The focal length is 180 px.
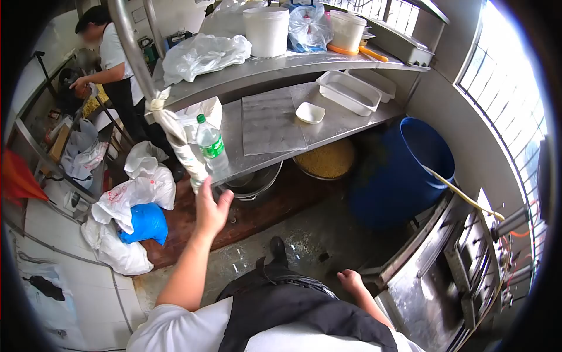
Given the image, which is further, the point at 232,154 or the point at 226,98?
the point at 226,98

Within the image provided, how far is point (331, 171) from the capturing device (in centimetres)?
137.4

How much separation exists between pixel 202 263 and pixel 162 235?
1147mm

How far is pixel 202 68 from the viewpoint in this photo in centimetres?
38.2

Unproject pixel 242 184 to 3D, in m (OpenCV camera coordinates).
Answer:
(-0.224, 0.030, 1.145)

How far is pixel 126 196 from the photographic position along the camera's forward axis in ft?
2.880

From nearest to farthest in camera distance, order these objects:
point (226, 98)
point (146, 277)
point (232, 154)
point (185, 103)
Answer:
point (185, 103) < point (232, 154) < point (226, 98) < point (146, 277)

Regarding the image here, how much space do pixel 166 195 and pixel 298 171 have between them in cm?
115.8

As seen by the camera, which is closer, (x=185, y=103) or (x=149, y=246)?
(x=185, y=103)

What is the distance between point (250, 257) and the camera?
131.3 centimetres

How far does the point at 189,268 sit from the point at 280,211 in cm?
116.4

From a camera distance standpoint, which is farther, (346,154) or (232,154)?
(346,154)

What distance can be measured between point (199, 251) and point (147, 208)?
1.130 m

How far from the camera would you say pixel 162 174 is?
136.7 centimetres

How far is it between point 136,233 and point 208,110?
945 millimetres

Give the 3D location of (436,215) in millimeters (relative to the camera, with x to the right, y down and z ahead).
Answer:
(900, 203, 702)

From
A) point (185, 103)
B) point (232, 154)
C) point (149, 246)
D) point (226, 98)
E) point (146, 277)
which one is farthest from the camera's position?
point (146, 277)

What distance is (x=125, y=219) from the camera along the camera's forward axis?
0.773 m

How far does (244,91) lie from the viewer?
1.020 meters

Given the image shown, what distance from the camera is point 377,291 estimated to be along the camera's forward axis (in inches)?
22.34

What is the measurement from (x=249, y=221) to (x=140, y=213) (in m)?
0.881

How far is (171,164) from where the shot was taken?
5.060ft

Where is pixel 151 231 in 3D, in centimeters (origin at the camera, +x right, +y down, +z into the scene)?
(-97.2, 40.4, 110.9)
